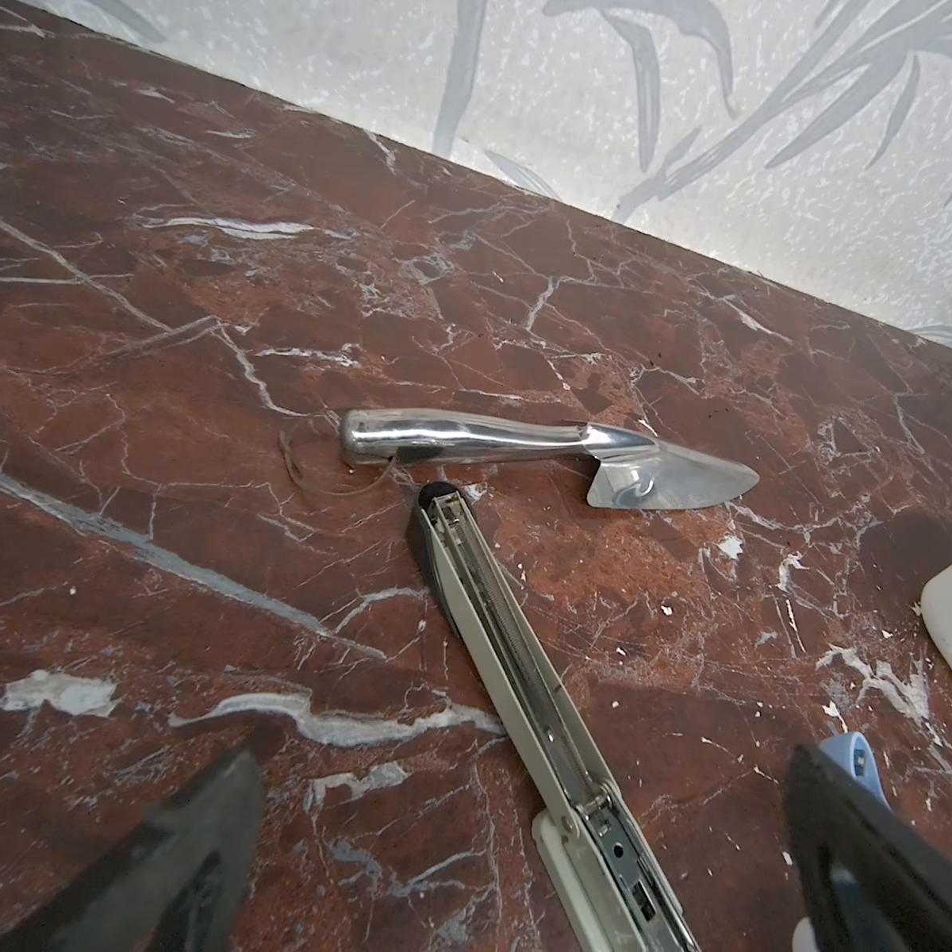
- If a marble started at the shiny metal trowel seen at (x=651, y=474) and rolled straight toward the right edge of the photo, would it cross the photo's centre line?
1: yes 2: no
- 2
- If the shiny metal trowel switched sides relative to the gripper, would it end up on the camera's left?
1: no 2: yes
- 2
